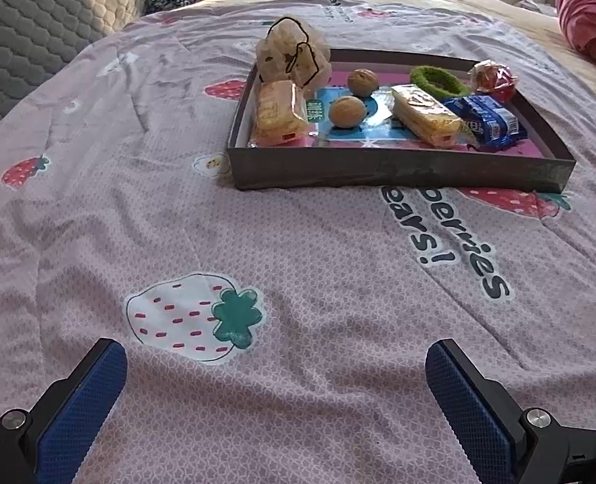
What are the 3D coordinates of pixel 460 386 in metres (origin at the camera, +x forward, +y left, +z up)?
(0.088, -0.046, -0.040)

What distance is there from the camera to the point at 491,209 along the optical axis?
0.241 meters

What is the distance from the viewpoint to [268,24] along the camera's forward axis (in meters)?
0.571

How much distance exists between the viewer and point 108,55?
1.701 ft

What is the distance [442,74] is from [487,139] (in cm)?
13.6

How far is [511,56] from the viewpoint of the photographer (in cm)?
49.1

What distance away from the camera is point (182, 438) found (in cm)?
13.6

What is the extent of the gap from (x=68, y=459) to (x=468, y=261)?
22.2 centimetres

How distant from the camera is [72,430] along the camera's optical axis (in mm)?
68

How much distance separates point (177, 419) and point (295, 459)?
0.057 m

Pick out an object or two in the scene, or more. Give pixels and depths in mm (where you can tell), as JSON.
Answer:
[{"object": "red wrapped sweet", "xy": [494, 80], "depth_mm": 317}, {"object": "dark shallow tray", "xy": [395, 173], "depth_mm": 260}, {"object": "green hair ring", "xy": [439, 80]}, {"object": "beige net bag", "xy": [291, 50]}, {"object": "blue snack pack", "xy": [488, 120], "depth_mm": 282}]

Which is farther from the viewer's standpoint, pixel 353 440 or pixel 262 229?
pixel 262 229

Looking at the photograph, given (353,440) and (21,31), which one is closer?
(353,440)

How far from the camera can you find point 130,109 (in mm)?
367

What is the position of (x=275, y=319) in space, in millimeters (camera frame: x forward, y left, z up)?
(183, 12, -40)

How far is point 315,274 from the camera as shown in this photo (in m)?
0.206

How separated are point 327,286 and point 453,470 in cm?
11.8

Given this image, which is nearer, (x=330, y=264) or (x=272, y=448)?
(x=272, y=448)
